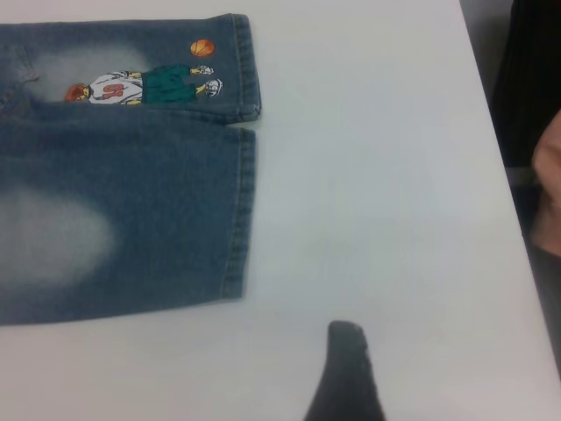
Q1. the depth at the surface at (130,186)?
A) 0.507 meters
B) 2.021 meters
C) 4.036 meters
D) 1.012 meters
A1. A

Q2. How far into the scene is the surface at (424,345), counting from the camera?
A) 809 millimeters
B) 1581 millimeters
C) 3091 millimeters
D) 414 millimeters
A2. D

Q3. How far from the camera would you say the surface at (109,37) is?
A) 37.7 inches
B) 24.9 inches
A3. B

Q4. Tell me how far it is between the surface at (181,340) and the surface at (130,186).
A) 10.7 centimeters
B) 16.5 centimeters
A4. B

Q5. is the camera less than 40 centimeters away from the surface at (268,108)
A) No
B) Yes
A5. A

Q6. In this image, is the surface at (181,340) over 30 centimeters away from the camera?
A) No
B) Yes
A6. B

